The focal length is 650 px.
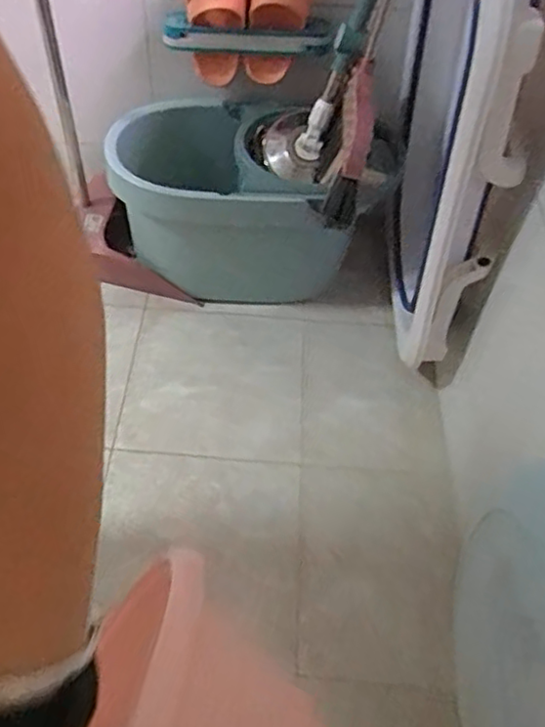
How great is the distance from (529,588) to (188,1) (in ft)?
3.141

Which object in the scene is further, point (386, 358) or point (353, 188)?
point (386, 358)

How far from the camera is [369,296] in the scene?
1.288 meters

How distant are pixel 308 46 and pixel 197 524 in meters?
0.765

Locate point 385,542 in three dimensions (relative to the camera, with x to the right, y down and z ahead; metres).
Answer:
(0.162, 0.259, 0.980)

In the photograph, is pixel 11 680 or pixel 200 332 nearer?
pixel 11 680

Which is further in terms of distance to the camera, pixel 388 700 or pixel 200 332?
pixel 200 332

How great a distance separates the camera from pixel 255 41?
1.025 m

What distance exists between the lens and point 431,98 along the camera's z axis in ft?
3.356

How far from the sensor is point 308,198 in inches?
40.18

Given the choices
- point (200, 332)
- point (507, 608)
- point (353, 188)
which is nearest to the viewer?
point (507, 608)

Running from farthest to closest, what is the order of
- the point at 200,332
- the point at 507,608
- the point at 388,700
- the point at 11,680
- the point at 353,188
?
the point at 200,332 → the point at 353,188 → the point at 388,700 → the point at 507,608 → the point at 11,680

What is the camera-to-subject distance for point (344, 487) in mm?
1027

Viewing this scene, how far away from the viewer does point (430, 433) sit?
1.082 meters

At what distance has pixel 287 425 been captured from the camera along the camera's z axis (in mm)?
1085

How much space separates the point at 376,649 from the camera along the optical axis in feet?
2.974

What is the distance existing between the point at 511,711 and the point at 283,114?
3.076ft

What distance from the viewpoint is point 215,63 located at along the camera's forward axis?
1.084 m

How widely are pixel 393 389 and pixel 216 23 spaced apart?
66.9 cm

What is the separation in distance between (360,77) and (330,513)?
2.154ft

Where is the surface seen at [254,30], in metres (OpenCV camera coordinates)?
(-0.030, -0.532, 1.009)

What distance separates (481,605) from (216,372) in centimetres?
72.5

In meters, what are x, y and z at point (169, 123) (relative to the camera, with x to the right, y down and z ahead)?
(-0.198, -0.458, 1.205)
